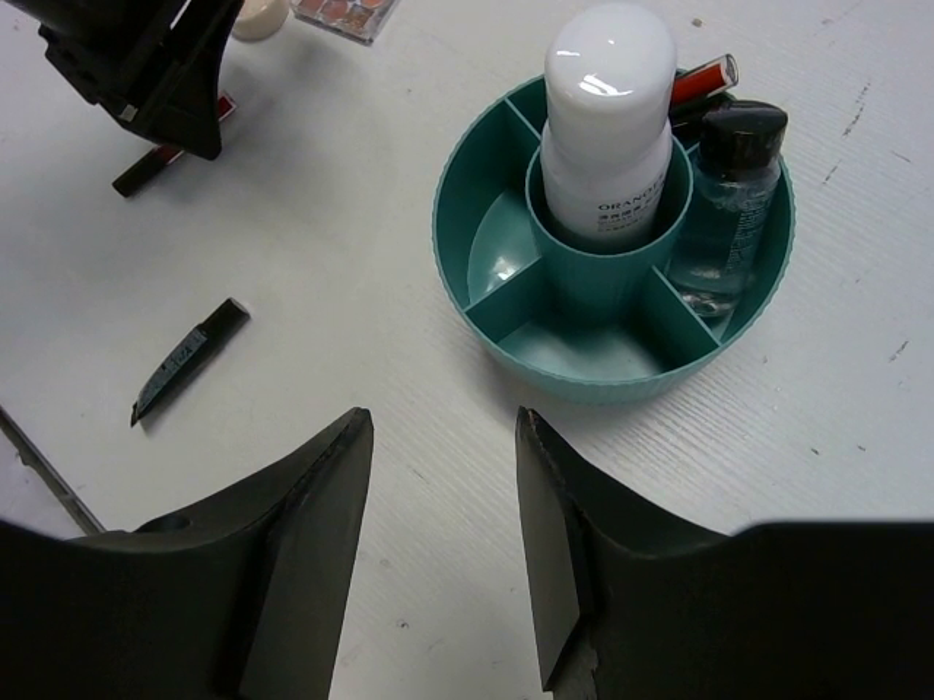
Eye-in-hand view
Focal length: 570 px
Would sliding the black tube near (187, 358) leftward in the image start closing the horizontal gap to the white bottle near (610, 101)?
no

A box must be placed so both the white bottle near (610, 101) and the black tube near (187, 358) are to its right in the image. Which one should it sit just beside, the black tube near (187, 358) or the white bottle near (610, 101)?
the black tube

